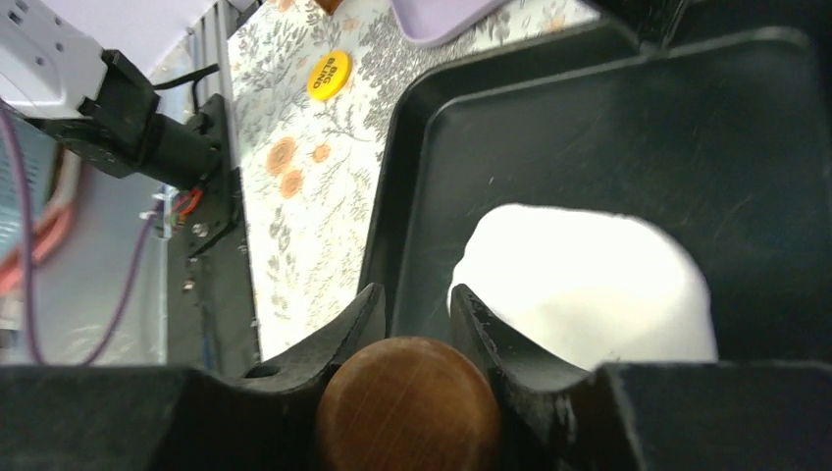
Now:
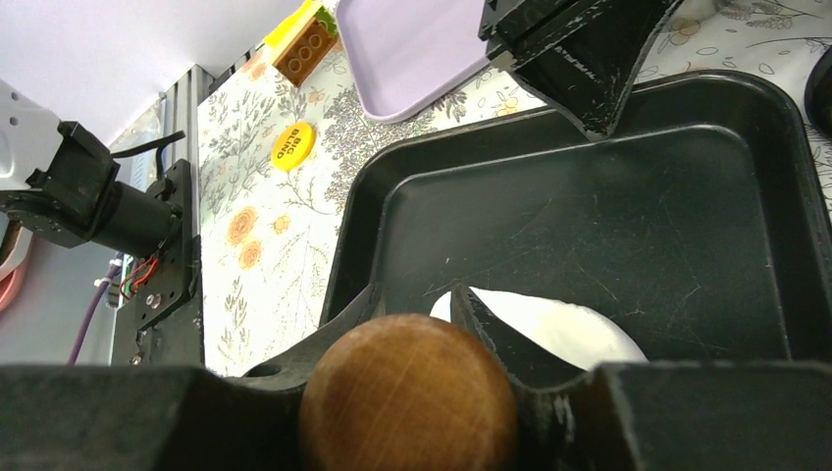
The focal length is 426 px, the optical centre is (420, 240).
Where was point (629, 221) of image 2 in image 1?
[680, 135]
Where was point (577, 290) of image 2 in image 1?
[624, 204]
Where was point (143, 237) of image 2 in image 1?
[186, 170]
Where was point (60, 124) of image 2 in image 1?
[103, 51]
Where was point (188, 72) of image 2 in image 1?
[214, 5]
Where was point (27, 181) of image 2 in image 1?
[79, 108]
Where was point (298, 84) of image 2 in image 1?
[331, 12]
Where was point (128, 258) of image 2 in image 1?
[170, 192]
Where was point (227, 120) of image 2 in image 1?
[258, 52]
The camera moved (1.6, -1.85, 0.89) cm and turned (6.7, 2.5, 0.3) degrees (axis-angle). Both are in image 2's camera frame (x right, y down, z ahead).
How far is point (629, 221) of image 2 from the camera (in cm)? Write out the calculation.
Same point in image 1: (680, 135)
Lens distortion: small
Corrected for the turn = (680, 135) rotated by (-6.7, -2.5, -0.3) degrees = (650, 187)
Parallax in y = 187 - 221 = -34 px
Pixels from centre = 187 - 240 = -53 px
Depth = (focal length * move down - pixels from centre * move ahead) / parallax = (426 * (-1.85) - (-53) * 0.89) / (-34) = (-788.1 - (-47.17)) / (-34) = -740.93 / (-34) = 21.8 cm
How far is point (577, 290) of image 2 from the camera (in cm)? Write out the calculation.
Same point in image 1: (624, 204)
Lens distortion: small
Corrected for the turn = (624, 204) rotated by (-6.7, -2.5, -0.3) degrees = (601, 253)
Parallax in y = 253 - 290 = -37 px
Pixels from centre = 253 - 240 = 13 px
Depth = (focal length * move down - pixels from centre * move ahead) / parallax = (426 * (-1.85) - 13 * 0.89) / (-37) = (-788.1 - 11.57) / (-37) = -799.67 / (-37) = 21.6 cm
